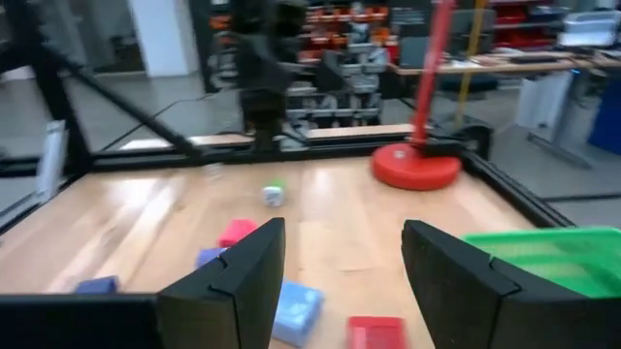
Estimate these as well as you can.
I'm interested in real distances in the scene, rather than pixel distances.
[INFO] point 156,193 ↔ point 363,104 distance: 1825 mm
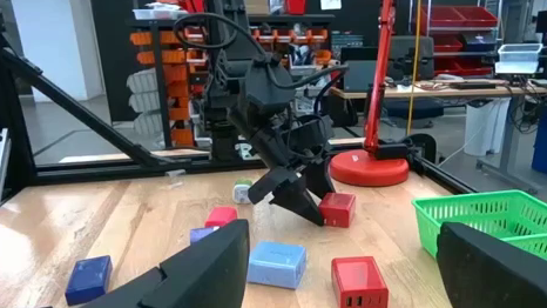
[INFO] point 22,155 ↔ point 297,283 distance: 568 mm
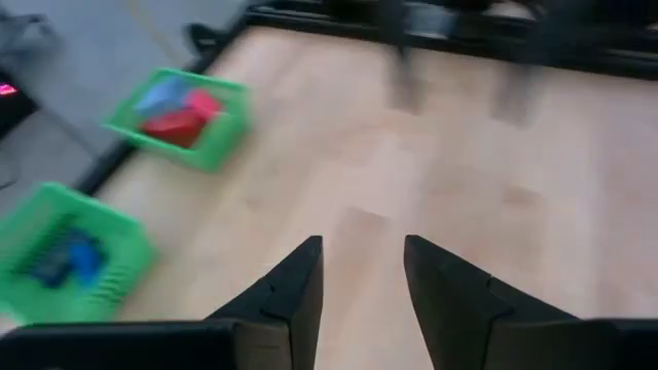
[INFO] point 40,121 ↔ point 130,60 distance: 617 mm
